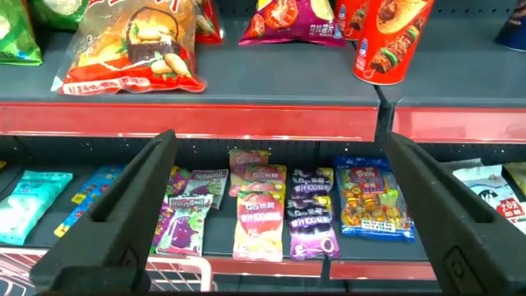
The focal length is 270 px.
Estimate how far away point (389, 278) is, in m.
0.61
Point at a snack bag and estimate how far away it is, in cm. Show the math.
Location: (288, 20)
Opposite edges: (251, 22), (335, 23)
Span in the image = √((335 − 251)² + (23 − 22)²) = 84 px
Real span ≈ 12.9 cm
Depth = focal length × real span ÷ span in the image = 270 × 12.9 ÷ 84 = 41.5 cm
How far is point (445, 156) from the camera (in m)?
0.77
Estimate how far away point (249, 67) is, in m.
0.37
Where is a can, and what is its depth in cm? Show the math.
Location: (397, 16)
Opposite edges: (362, 30), (416, 45)
Span in the image = √((416 − 362)² + (45 − 30)²) = 56 px
Real span ≈ 6.1 cm
Depth = focal length × real span ÷ span in the image = 270 × 6.1 ÷ 56 = 29.4 cm
